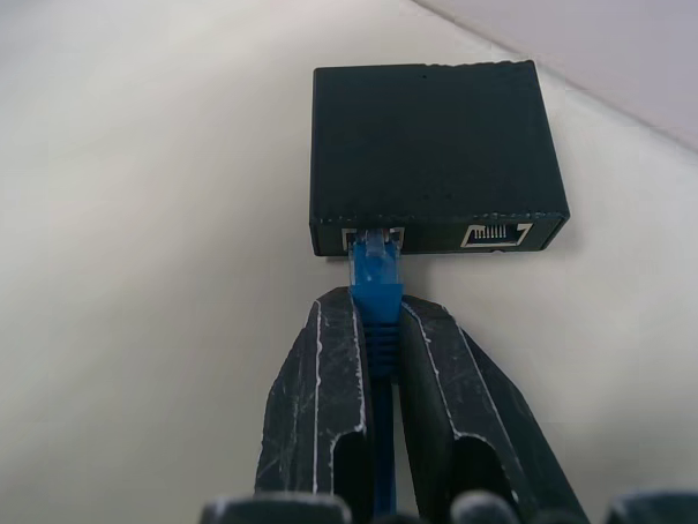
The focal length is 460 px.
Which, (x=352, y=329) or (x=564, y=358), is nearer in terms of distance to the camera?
(x=352, y=329)

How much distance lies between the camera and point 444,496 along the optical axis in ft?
0.205

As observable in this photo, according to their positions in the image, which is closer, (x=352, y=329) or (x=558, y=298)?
(x=352, y=329)

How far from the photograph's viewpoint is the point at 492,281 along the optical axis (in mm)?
112

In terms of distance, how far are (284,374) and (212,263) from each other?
5.3 cm

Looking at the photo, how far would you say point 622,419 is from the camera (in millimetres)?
97

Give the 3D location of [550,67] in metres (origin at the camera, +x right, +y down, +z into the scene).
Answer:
(0.065, -0.063, 0.147)

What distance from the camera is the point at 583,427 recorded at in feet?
0.315

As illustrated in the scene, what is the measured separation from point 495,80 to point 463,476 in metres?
0.095

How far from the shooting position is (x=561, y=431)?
0.096 meters

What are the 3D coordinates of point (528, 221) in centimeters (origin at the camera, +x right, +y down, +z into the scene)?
(3.9, -0.9, 10.0)

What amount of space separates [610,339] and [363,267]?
0.201ft

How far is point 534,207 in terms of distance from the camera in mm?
100

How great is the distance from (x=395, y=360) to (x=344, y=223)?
29 mm

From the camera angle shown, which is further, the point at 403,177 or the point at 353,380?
the point at 403,177

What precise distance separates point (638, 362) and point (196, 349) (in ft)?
0.327

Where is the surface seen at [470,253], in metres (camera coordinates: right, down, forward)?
(0.030, -0.002, 0.115)

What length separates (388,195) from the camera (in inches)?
3.91

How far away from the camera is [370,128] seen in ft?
0.353

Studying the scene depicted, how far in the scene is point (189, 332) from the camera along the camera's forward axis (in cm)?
10.6
